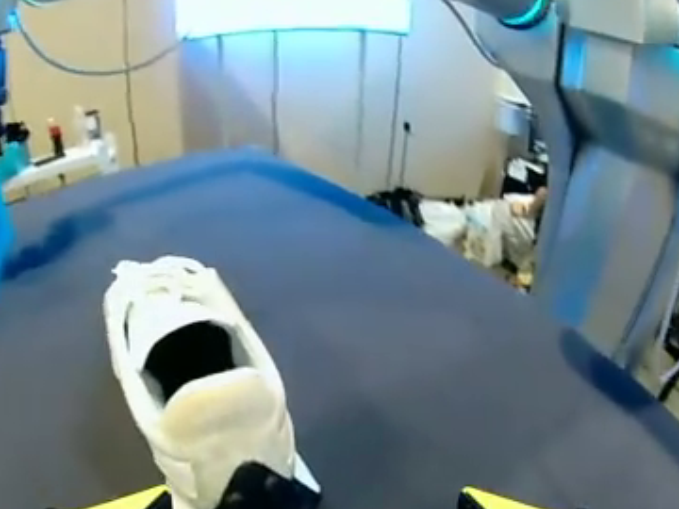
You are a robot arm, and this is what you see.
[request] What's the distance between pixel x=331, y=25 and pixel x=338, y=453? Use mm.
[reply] roughly 1735 millimeters
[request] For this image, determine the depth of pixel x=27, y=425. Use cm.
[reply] I'd say 23.9 centimeters.
